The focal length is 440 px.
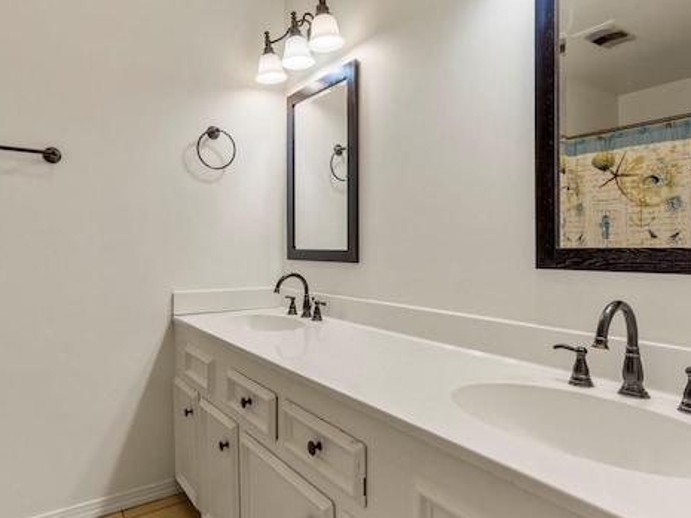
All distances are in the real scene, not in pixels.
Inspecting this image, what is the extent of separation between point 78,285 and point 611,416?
181 centimetres

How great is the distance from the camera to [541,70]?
1154mm

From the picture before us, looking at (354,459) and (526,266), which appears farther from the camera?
(526,266)

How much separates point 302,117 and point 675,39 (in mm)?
1491

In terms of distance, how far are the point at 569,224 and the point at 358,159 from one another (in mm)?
881

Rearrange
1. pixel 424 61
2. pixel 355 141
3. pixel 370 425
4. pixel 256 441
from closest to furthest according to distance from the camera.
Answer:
pixel 370 425 < pixel 256 441 < pixel 424 61 < pixel 355 141

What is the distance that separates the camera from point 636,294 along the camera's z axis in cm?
103

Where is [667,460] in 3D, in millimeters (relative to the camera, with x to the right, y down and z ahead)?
(572, 359, 841)

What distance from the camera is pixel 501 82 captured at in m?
1.27

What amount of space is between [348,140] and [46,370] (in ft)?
4.95

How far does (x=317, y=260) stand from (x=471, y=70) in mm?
1020

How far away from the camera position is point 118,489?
1.83 meters

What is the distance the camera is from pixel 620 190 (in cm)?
104

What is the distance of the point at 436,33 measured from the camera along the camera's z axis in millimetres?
1456

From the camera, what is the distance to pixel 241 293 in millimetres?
2109

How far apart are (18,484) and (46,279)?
779 mm

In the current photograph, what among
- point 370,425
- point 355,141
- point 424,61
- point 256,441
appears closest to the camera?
point 370,425

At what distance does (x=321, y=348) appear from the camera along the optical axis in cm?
136

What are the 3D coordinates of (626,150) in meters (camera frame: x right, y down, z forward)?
(0.63, -0.25, 1.03)

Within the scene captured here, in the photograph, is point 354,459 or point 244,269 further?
point 244,269

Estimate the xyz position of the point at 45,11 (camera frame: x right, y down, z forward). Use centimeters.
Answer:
(-118, -98, 163)

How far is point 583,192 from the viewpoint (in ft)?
3.63
